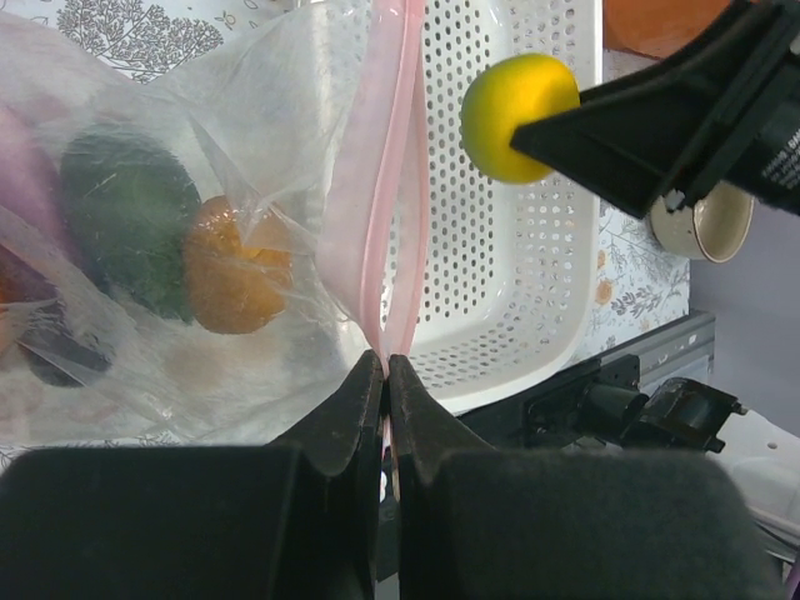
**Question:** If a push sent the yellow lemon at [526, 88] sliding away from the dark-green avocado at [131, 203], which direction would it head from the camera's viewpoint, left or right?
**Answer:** right

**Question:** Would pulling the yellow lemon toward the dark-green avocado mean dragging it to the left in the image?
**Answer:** yes

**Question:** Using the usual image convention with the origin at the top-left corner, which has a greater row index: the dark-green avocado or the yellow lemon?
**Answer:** the dark-green avocado

